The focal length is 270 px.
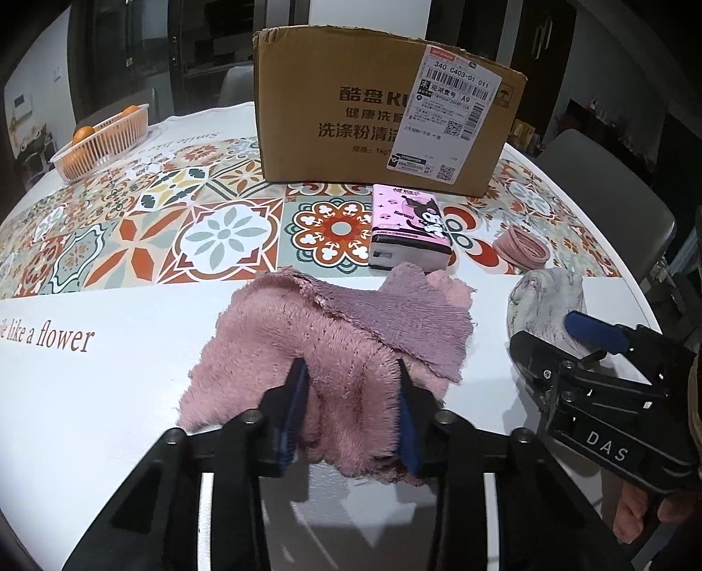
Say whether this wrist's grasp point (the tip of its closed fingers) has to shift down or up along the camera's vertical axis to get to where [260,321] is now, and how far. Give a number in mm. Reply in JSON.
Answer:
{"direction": "up", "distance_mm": 24}

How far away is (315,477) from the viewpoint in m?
0.10

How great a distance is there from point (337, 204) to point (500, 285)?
14.5cm

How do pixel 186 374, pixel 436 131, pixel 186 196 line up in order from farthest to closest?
pixel 186 196, pixel 436 131, pixel 186 374

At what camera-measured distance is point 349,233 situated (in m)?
0.19

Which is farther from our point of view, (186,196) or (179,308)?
(186,196)

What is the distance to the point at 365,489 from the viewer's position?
9.5 cm

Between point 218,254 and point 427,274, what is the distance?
0.464 feet

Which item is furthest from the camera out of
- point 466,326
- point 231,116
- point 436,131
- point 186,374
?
point 231,116

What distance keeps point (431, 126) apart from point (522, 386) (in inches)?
8.25

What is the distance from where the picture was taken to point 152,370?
115 millimetres

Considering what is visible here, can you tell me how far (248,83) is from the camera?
0.48 meters

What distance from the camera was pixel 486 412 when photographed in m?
0.12

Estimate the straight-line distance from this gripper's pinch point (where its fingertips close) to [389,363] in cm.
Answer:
3.0

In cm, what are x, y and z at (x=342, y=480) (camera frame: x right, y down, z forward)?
(-0.2, 7.8, 9.7)

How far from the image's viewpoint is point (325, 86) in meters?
0.16

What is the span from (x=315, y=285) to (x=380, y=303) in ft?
0.11

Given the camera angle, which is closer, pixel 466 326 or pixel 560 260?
pixel 466 326

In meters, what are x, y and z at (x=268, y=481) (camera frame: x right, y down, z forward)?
(-0.034, 0.079, 0.093)

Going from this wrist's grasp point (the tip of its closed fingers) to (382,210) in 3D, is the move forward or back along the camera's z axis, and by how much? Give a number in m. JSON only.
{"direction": "forward", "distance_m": 0.039}

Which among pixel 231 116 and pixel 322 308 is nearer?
pixel 322 308

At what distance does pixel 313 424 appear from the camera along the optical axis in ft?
0.34

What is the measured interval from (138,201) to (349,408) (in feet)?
0.97

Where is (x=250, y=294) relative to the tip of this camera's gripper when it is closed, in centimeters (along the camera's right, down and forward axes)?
(-5.0, -3.7, 0.3)

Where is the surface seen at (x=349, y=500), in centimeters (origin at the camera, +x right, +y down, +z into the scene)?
(0.1, 8.6, 9.1)

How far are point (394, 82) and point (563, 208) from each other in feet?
1.06

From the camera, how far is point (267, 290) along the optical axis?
0.424ft
